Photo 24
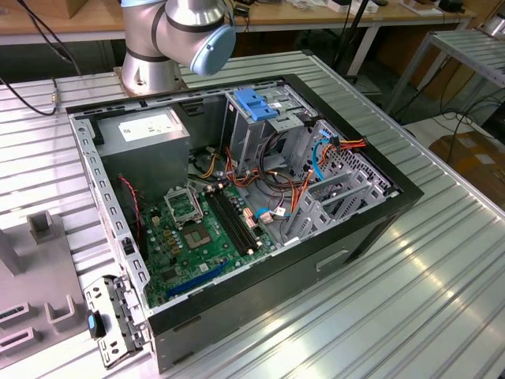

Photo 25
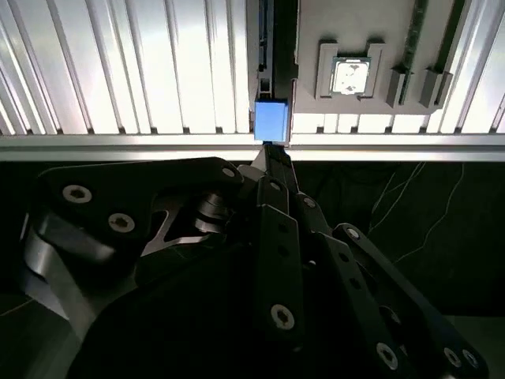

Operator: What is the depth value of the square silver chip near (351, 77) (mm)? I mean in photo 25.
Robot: 315
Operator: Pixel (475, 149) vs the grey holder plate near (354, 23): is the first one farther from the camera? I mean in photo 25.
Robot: Yes.
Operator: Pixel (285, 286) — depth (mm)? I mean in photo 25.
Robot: 73
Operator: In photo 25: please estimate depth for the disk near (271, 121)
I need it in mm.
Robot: 199
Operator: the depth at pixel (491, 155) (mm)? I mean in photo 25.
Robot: 372
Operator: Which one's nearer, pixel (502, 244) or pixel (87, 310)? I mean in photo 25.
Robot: pixel (87, 310)
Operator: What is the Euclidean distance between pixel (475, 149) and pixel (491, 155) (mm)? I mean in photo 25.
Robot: 22
